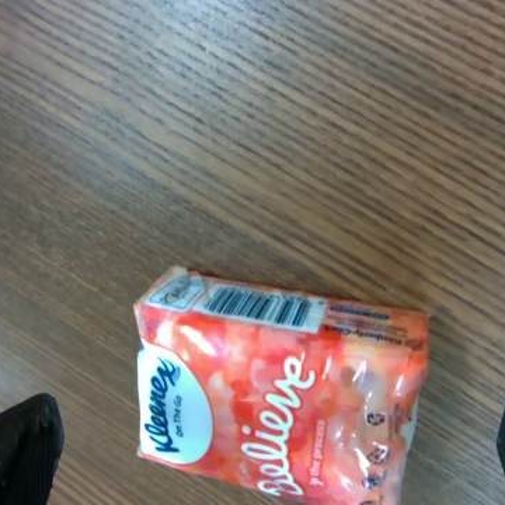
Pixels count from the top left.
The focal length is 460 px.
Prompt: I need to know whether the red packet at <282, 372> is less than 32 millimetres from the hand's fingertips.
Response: yes

